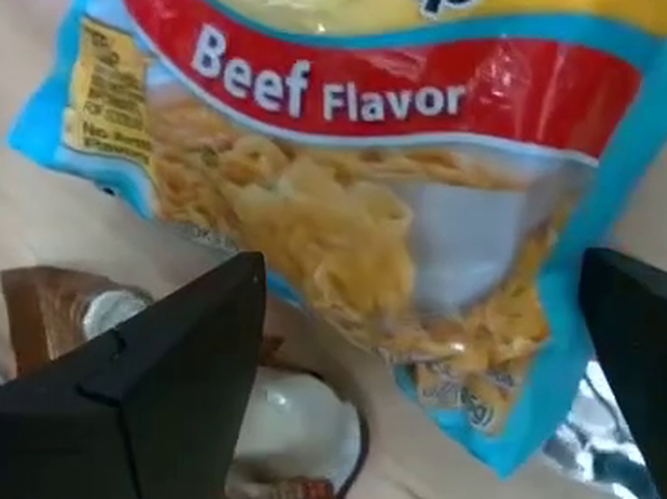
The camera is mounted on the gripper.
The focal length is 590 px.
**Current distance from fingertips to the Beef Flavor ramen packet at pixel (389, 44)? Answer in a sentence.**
From the fingertips, the distance to the Beef Flavor ramen packet at pixel (389, 44) comes to 4.5 cm.

